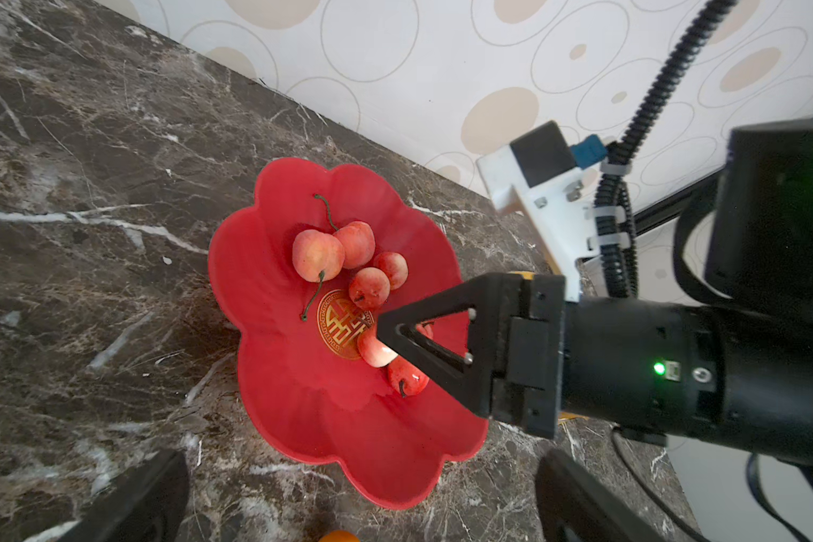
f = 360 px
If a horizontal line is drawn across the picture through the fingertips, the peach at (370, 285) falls above it.
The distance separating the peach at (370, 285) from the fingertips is 217mm.
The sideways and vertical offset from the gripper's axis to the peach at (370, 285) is 9mm to the right and 65mm down.
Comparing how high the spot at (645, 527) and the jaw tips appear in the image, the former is lower.
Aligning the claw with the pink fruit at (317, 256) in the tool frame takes 33mm to the left and 32mm down.
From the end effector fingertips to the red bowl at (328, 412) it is 170mm.
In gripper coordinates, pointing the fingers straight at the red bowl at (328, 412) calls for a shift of 23mm to the left and 115mm down.
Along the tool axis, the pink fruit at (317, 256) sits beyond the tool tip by 190mm.
